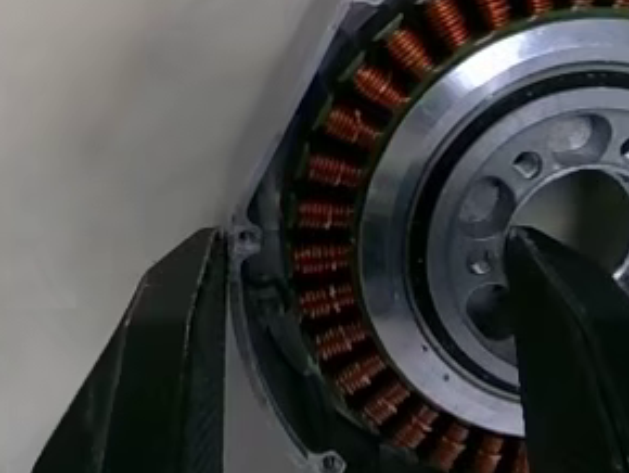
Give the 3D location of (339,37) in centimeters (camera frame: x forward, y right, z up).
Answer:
(10.6, 0.3, 2.5)

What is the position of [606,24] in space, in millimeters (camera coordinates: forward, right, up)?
(98, 33, 24)

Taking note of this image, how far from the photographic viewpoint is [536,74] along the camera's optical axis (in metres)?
0.097

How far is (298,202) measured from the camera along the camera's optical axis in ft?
0.357

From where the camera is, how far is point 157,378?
73 mm

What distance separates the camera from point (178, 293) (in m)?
0.083

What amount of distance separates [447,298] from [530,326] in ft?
0.051

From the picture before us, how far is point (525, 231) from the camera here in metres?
0.095

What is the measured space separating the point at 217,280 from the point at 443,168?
0.030m

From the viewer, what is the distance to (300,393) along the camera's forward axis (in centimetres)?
10.8

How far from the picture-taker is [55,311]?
0.109 meters

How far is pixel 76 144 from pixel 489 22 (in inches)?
1.99

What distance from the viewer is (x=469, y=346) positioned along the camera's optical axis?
0.346 feet

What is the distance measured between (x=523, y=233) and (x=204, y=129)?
0.132ft

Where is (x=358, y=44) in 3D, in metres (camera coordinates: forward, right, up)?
(0.104, 0.006, 0.024)

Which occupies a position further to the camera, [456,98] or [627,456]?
[456,98]

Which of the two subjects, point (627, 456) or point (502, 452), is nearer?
point (627, 456)

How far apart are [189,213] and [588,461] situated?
0.184 feet

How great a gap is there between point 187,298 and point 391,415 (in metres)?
0.038

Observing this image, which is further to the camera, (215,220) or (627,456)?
(215,220)

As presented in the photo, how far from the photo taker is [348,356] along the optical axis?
10.7 cm
